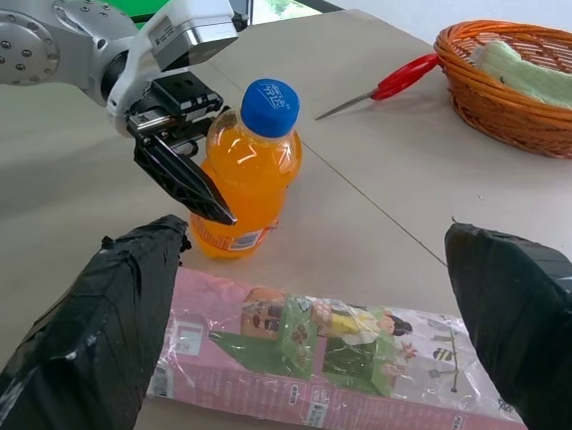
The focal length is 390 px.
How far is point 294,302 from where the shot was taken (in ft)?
0.717

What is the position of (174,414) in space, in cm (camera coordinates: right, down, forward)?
(-6.4, 11.5, 22.6)

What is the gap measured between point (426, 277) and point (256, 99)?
0.638 ft

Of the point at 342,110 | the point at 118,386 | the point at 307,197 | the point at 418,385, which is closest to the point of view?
the point at 118,386

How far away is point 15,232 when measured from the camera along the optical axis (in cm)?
30.1

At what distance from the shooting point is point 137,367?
0.241 feet

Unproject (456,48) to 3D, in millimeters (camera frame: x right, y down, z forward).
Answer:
(219, -213, 502)

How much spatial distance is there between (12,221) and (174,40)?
0.211 metres

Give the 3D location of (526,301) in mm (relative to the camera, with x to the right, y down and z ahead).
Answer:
(43, 15, 71)

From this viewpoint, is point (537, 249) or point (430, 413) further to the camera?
point (430, 413)

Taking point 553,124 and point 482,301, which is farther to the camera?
point 553,124

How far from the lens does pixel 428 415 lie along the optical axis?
0.203 m

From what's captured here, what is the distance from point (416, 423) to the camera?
0.208m

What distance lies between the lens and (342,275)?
30.9cm

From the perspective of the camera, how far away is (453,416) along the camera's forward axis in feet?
0.663

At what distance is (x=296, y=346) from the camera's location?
209 millimetres

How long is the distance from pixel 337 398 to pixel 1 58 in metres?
0.287

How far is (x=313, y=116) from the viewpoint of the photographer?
470 millimetres

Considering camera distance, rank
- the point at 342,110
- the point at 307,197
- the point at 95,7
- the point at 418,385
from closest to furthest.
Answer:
1. the point at 418,385
2. the point at 95,7
3. the point at 307,197
4. the point at 342,110

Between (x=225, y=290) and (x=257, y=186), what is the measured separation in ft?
0.229

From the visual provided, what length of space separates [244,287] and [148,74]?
0.482ft

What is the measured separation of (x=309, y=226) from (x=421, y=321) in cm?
14.3

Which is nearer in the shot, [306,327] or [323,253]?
[306,327]
